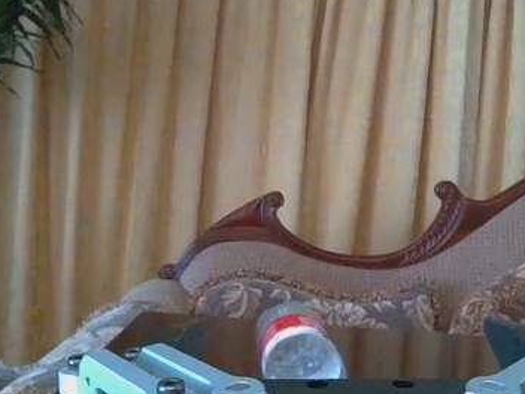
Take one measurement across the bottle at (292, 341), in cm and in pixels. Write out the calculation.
True size ≈ 6.3 cm
Opposite edges: (257, 341), (331, 341)
Size in pixels = 331 − 257 = 74 px
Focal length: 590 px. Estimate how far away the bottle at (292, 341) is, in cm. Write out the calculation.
Depth = focal length × true size / size in pixels = 590 × 6.3 / 74 = 50.2 cm
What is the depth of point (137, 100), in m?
2.364
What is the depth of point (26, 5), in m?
1.927
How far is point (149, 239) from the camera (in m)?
2.412
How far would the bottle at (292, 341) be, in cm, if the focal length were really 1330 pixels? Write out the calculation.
Depth = focal length × true size / size in pixels = 1330 × 6.3 / 74 = 113.2 cm
